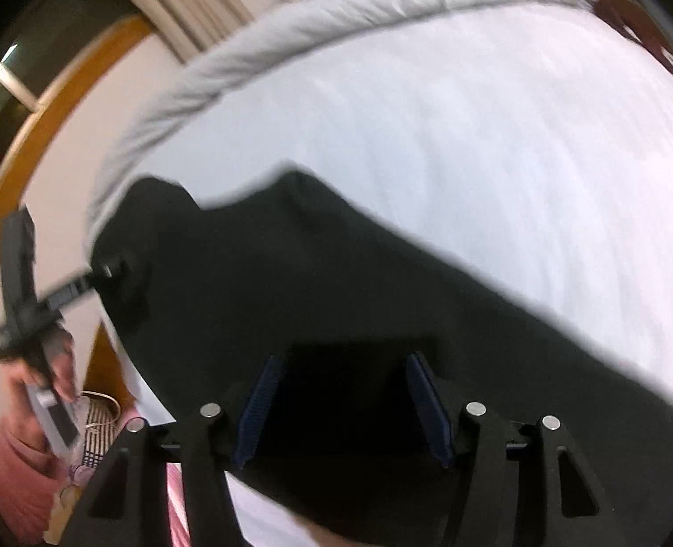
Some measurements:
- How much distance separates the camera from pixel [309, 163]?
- 277 mm or so.
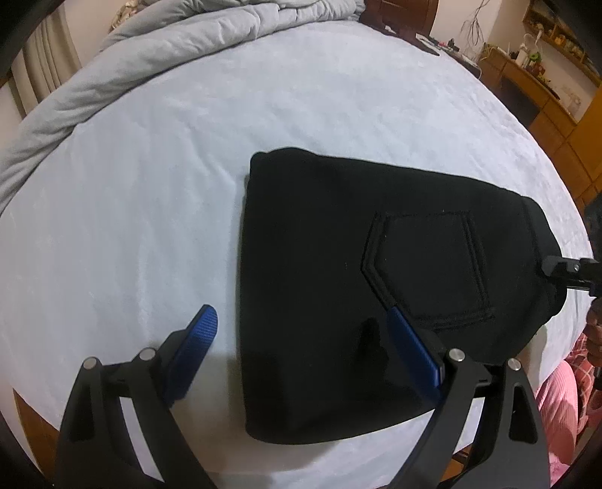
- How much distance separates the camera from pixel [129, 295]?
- 159 mm or so.
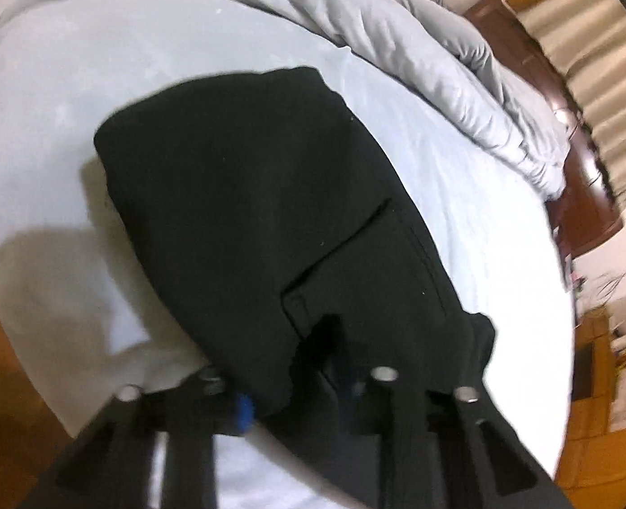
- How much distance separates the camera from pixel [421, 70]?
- 385 mm or so.
